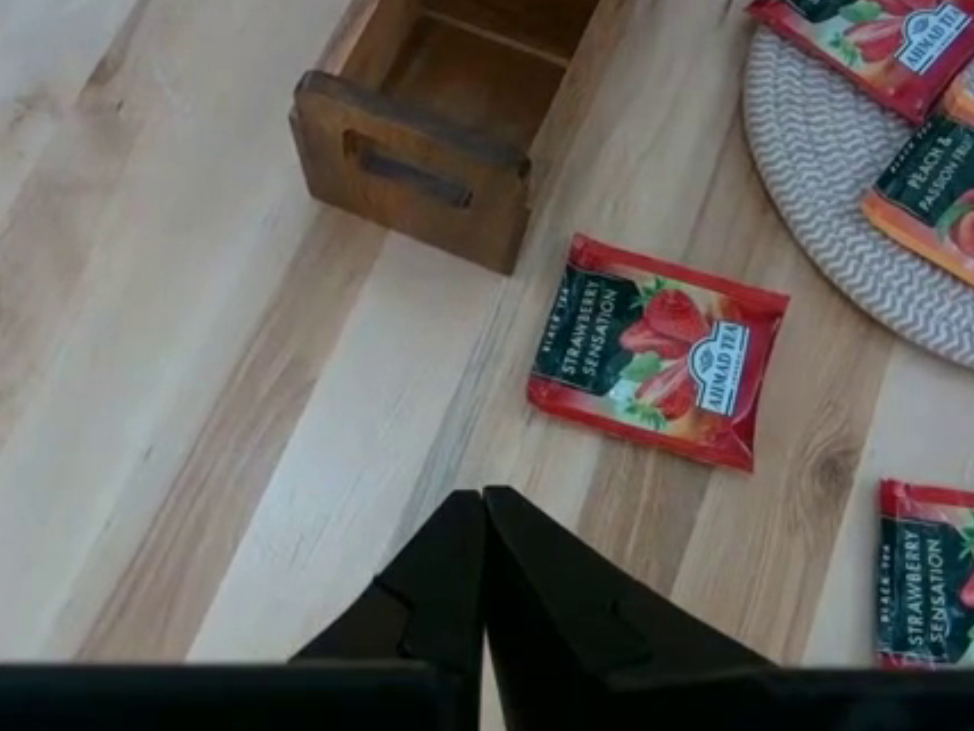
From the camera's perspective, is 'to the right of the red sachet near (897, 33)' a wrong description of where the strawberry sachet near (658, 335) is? yes
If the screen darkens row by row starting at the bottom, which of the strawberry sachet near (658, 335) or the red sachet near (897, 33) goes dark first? the strawberry sachet
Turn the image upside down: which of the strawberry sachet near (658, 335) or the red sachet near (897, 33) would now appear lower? the red sachet
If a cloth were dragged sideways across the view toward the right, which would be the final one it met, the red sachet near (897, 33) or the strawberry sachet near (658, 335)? the red sachet
